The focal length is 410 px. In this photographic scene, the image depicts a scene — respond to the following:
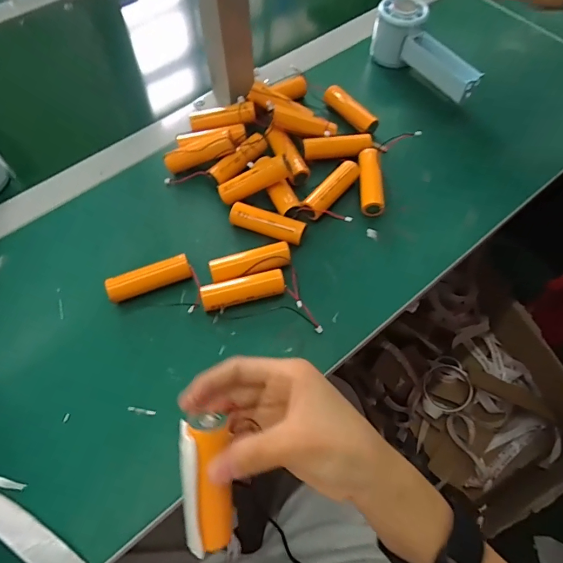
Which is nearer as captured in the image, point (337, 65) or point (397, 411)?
point (337, 65)

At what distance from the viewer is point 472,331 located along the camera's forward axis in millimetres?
854

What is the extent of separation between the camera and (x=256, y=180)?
396 mm

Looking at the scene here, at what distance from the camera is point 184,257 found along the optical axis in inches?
14.56

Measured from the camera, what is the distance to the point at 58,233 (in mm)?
401

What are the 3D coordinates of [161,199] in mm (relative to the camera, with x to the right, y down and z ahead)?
(-123, -84, 425)

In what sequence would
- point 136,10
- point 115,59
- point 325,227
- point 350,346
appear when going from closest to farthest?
point 350,346 → point 325,227 → point 115,59 → point 136,10

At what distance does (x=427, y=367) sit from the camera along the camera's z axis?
0.809 m

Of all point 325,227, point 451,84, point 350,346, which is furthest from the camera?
point 451,84

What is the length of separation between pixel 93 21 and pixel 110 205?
17.91 inches

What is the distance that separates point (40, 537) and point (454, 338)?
791 mm

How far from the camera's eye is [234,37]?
417mm

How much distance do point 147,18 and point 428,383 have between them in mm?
1470

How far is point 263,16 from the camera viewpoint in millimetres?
1135

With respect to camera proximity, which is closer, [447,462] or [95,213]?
[95,213]

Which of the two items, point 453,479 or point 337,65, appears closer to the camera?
point 337,65

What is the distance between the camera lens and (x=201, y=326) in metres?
0.362

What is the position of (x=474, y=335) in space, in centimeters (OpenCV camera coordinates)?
(39.8, 11.2, 85.8)

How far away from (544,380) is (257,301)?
26.88 inches

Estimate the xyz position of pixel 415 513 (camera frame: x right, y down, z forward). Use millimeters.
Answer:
(79, 136, 244)

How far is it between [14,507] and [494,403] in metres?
0.779

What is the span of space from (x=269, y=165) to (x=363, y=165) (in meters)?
0.100

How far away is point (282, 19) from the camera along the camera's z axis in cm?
113.1
